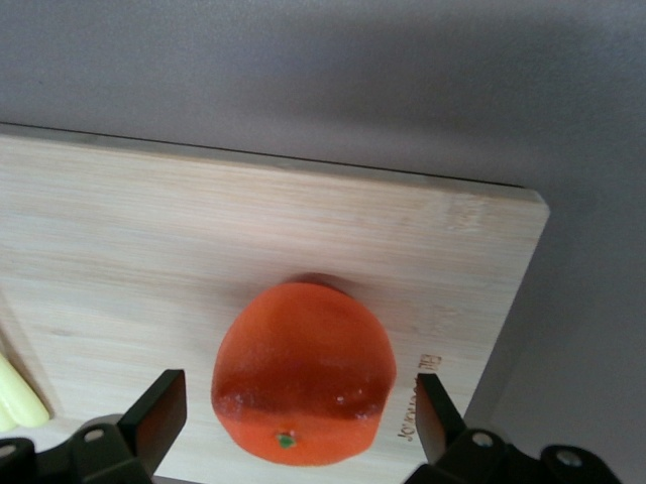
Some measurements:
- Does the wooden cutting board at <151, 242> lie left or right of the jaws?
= left
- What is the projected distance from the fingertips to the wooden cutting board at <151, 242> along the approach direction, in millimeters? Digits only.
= 15
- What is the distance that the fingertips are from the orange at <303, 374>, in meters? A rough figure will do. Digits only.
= 0.04
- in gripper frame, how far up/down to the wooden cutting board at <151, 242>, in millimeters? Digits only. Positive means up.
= 63
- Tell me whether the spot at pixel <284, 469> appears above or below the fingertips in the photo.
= below
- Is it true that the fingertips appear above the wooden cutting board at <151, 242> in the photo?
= no
